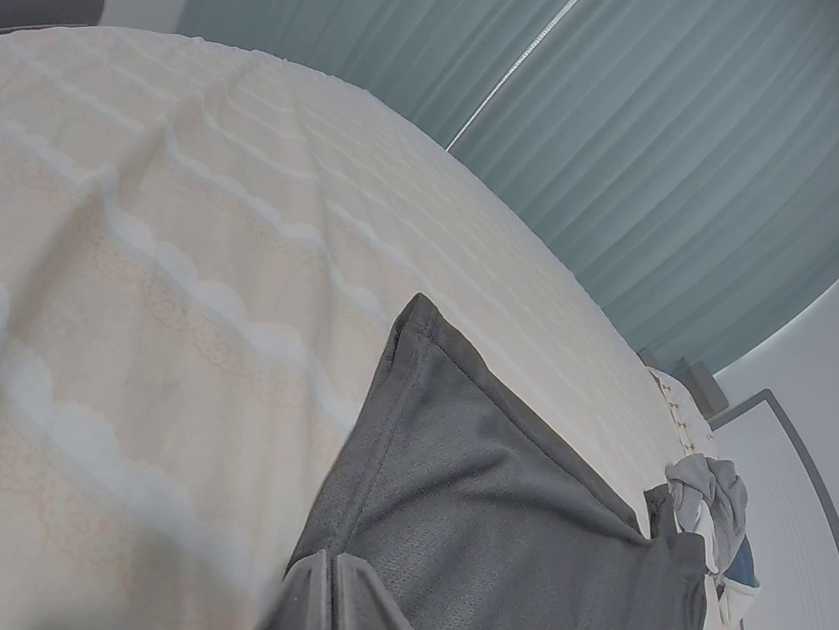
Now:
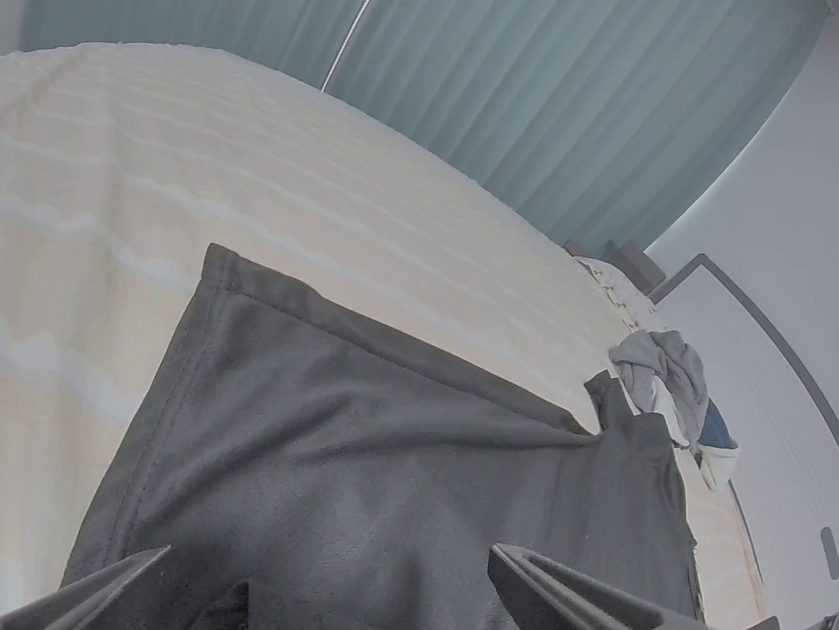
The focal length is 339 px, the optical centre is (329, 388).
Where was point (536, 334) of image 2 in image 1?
[614, 437]
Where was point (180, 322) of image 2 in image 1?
[387, 353]
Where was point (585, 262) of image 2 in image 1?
[656, 375]
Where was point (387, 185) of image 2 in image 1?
[510, 265]
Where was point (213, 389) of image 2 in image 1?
[415, 420]
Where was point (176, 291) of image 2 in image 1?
[377, 323]
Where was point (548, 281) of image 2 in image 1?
[625, 388]
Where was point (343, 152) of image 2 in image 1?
[476, 224]
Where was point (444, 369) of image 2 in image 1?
[556, 449]
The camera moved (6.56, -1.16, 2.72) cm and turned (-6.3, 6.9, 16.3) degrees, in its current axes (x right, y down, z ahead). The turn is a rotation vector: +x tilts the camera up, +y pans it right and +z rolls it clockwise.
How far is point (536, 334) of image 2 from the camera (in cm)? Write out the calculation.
Match in image 1: (614, 437)
Lens distortion: too large to triangulate
Estimated depth ≈ 35.2 cm
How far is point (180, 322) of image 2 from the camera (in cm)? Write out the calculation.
Match in image 1: (387, 353)
Lens distortion: too large to triangulate
Estimated depth ≈ 14.1 cm
